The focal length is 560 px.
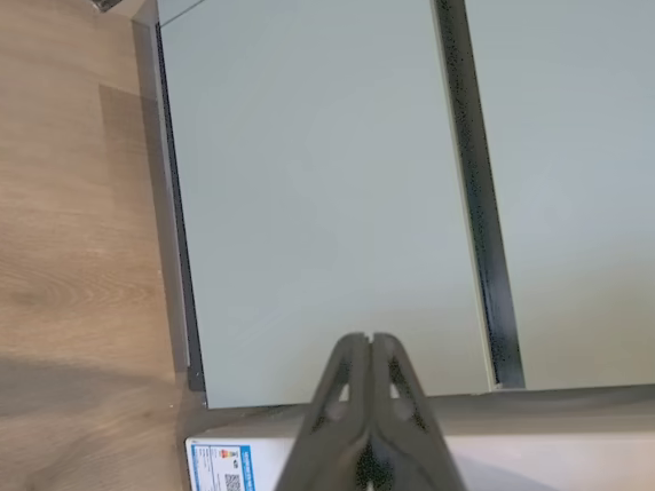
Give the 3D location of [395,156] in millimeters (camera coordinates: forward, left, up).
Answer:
(542, -66, 86)

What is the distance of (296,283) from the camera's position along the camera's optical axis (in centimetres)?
61.7

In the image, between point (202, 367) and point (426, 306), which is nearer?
point (426, 306)

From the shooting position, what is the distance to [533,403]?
1.575 feet

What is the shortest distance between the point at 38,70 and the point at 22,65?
21 mm

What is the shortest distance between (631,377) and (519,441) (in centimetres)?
11.1

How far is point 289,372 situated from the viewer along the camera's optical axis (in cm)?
61.9

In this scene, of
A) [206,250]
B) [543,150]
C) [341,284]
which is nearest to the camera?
[543,150]

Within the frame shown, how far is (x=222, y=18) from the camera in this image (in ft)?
2.32

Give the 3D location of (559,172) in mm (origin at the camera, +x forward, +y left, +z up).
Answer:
(446, -188, 59)

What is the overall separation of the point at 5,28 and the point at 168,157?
0.25 m

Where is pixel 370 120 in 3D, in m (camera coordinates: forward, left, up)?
(0.563, -0.043, 0.124)

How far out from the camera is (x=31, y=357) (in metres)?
0.64

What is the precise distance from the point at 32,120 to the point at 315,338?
0.45 metres

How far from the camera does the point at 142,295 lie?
0.77 meters

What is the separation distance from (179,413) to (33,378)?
0.637ft

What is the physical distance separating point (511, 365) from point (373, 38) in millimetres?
343

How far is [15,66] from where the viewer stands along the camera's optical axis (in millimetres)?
726

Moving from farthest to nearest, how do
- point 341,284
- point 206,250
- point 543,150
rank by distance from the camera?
point 206,250 → point 341,284 → point 543,150

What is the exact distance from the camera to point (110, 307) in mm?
732

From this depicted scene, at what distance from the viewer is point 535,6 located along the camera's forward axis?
1.521 ft

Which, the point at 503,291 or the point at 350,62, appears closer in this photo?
the point at 503,291

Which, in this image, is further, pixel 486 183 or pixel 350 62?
pixel 350 62
